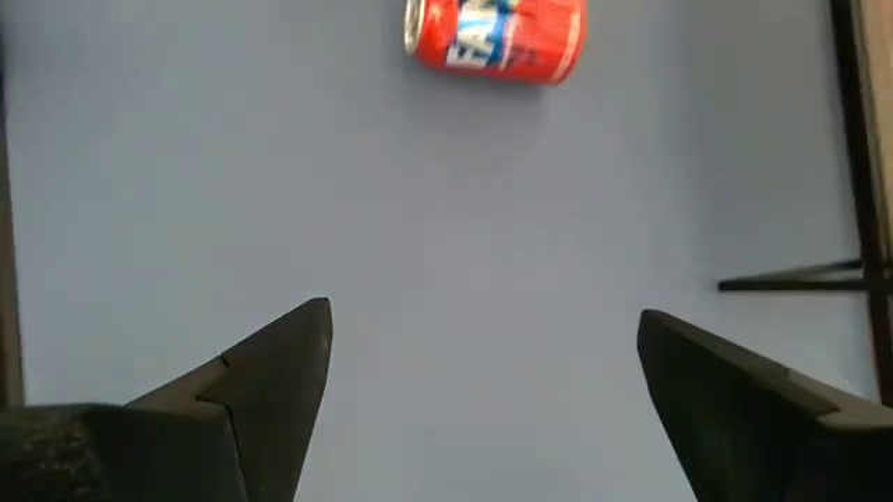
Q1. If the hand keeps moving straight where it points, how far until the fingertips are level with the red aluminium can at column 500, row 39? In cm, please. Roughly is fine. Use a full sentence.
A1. Counting only the direction the gripper points, the red aluminium can at column 500, row 39 is ahead of the jaw tips by 23 cm.

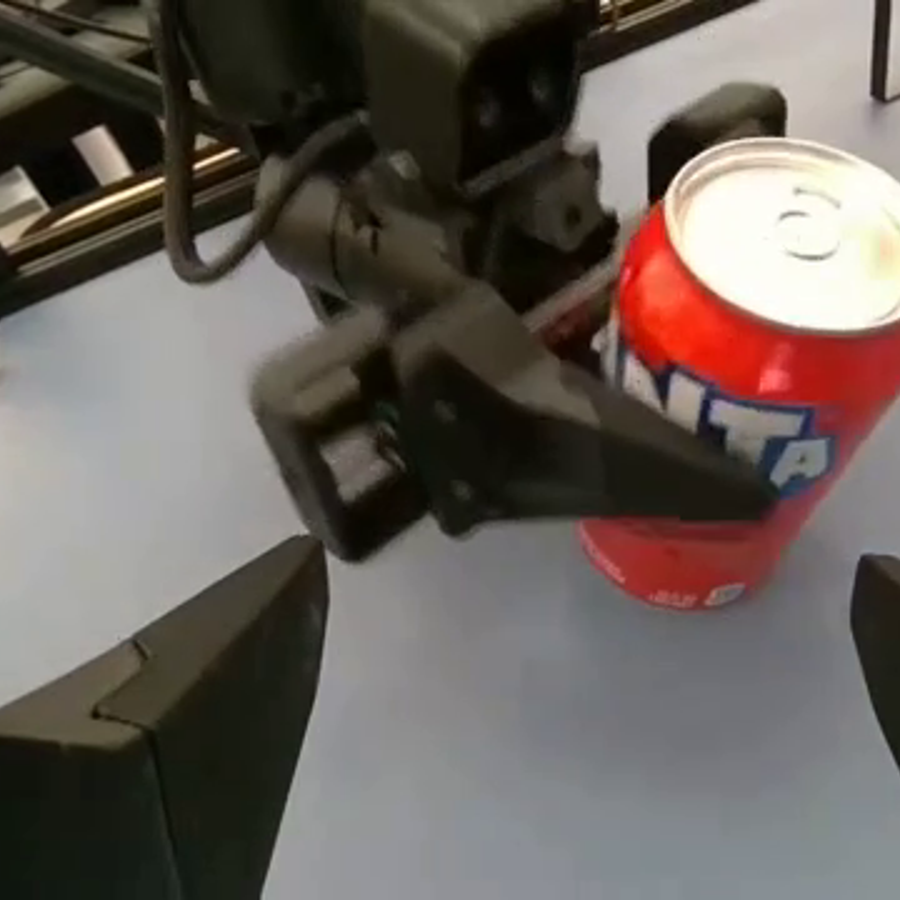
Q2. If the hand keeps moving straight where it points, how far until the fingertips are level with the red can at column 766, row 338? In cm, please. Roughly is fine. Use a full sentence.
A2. Counting only the direction the gripper points, the red can at column 766, row 338 is ahead of the jaw tips by 5 cm.

